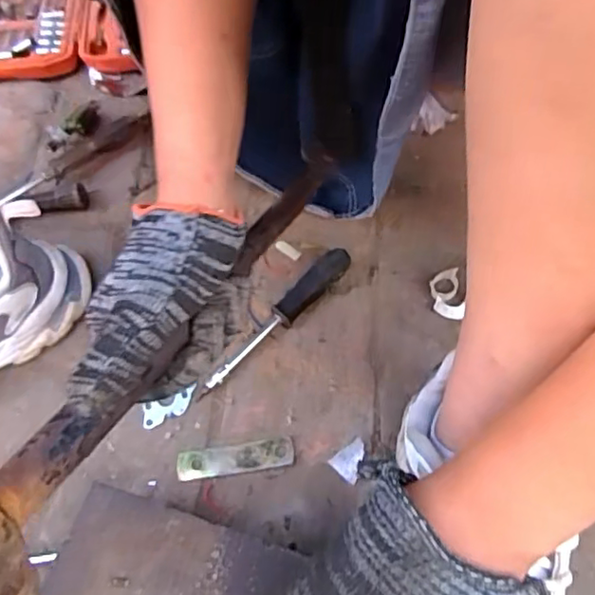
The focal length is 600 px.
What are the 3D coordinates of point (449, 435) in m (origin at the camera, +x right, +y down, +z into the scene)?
(0.083, 0.075, 0.331)

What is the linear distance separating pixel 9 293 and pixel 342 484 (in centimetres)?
28.2

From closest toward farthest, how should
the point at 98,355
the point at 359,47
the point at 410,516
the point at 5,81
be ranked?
the point at 410,516
the point at 98,355
the point at 359,47
the point at 5,81

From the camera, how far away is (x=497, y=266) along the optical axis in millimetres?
267

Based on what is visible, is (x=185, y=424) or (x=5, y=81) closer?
(x=185, y=424)

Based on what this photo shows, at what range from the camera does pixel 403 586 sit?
0.840ft

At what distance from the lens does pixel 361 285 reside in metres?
0.520

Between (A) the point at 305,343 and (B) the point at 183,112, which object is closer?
(B) the point at 183,112

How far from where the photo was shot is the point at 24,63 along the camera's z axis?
2.190 ft

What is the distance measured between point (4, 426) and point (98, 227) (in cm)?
19.6

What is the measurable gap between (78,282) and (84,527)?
0.706 feet

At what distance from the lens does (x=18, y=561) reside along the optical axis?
0.832 ft

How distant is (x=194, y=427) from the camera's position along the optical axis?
46.7 centimetres

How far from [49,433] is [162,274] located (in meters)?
0.090

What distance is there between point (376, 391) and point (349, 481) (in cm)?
7.2

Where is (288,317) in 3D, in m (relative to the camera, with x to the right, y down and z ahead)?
(-0.007, 0.016, 0.494)

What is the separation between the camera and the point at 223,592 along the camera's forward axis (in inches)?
13.61

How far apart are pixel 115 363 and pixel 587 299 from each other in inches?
8.21

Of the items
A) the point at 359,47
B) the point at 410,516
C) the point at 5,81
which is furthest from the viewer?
the point at 5,81

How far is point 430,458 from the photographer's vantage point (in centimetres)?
32.2

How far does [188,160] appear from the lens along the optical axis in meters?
0.324

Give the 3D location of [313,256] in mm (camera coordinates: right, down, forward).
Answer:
(14, -36, 535)
